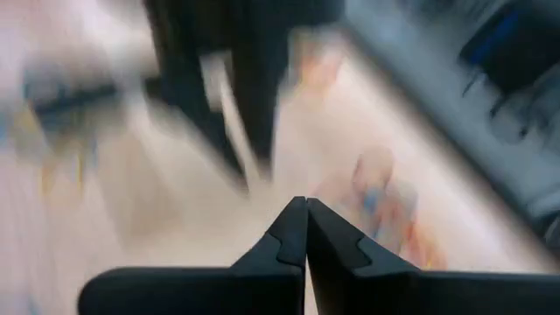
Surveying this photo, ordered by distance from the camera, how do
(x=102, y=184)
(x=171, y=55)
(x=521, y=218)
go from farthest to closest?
(x=521, y=218) > (x=102, y=184) > (x=171, y=55)

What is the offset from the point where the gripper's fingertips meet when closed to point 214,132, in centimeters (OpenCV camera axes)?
(-5.3, -3.5, 7.4)

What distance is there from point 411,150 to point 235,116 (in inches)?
7.84

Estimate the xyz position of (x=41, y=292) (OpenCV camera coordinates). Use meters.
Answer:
(-0.155, 0.086, 0.182)

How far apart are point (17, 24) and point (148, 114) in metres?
0.157

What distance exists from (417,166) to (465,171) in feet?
0.214

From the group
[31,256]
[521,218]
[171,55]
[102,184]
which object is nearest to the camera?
[171,55]

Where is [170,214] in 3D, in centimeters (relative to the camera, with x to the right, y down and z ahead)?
(-8.8, 4.4, 22.4)

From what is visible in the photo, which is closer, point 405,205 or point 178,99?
point 178,99

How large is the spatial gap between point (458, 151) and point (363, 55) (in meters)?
0.171

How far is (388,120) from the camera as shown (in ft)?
1.098

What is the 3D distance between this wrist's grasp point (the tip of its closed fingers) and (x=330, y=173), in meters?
0.174

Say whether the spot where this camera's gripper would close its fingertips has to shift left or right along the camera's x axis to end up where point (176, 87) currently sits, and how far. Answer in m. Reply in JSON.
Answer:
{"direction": "left", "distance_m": 0.067}

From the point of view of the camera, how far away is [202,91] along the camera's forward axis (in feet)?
0.530

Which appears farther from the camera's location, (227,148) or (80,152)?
(80,152)

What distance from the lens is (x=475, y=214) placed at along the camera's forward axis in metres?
0.299

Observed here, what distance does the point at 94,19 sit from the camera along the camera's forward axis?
0.296m

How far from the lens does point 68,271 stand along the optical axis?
7.50 inches

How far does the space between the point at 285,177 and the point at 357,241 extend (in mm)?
196

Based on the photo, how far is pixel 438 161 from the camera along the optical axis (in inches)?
12.72

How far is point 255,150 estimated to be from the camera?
0.727ft

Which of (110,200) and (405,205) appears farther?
(405,205)

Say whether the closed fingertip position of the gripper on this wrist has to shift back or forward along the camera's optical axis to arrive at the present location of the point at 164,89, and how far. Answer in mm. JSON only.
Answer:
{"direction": "forward", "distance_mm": 42}

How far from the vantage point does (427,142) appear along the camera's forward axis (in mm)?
333

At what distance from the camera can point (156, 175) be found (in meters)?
0.236

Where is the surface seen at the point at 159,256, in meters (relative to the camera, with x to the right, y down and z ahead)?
(-0.090, 0.072, 0.208)

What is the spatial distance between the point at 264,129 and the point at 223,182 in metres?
0.069
